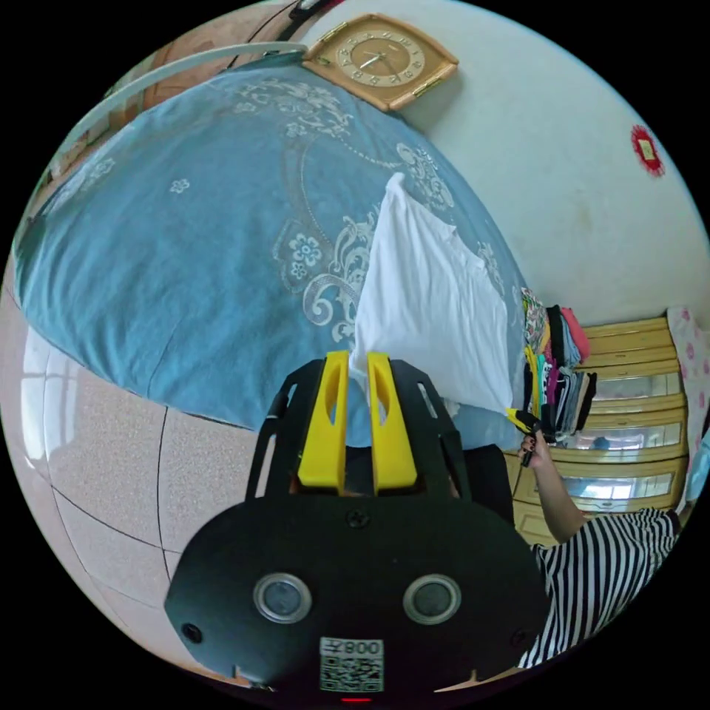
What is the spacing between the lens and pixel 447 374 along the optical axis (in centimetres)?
41.3

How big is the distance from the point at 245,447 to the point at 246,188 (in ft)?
2.960

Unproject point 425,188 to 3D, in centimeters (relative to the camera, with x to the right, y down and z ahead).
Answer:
(20.1, -51.4, 47.5)

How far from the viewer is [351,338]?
0.294 meters

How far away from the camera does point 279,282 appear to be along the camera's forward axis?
9.20 inches

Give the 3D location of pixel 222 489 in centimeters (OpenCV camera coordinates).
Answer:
(-60.7, 57.1, 69.6)

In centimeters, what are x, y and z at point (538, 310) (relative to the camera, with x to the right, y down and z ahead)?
(119.3, -33.0, 104.5)

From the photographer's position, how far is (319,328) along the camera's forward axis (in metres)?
0.266

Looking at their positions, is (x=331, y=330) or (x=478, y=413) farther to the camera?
(x=478, y=413)

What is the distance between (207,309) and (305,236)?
166 millimetres

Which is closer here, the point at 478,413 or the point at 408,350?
the point at 408,350

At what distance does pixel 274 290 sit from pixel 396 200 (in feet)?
1.086

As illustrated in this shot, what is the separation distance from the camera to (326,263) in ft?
0.906

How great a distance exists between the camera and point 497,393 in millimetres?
598

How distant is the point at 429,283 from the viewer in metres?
0.401

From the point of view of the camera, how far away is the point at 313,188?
26.6 cm

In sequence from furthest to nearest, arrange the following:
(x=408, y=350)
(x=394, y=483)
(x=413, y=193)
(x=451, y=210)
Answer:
(x=451, y=210) > (x=413, y=193) > (x=408, y=350) > (x=394, y=483)

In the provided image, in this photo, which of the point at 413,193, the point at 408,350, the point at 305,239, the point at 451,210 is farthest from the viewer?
the point at 451,210

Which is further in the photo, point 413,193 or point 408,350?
point 413,193

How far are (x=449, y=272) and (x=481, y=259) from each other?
306 millimetres

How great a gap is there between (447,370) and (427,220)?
1.235 feet

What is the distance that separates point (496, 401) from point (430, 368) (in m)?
0.406

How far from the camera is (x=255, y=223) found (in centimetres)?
21.4
